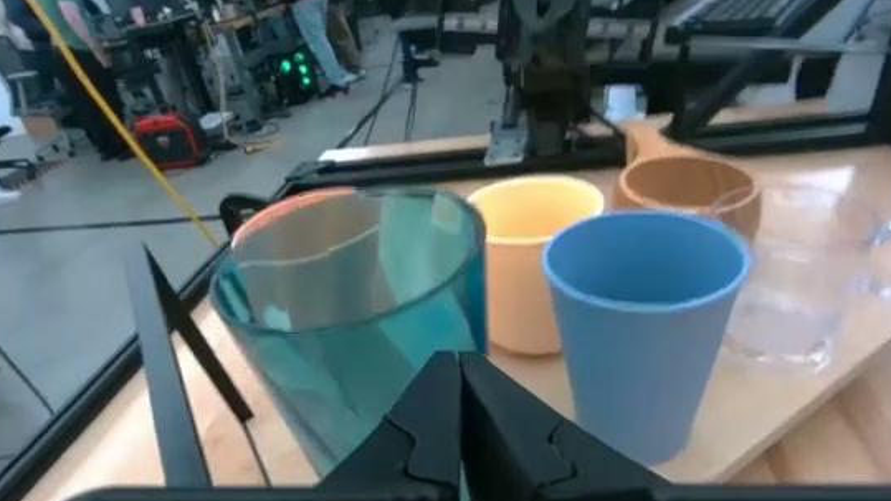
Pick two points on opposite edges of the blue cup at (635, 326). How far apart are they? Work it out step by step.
True span ≈ 7.0 cm
Edge pixels: (552, 297), (716, 355)
Span in pixels = √((716 - 552)² + (355 - 297)²) = 174 px
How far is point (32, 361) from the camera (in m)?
2.140
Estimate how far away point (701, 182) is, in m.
0.389
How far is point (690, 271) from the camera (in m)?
0.246
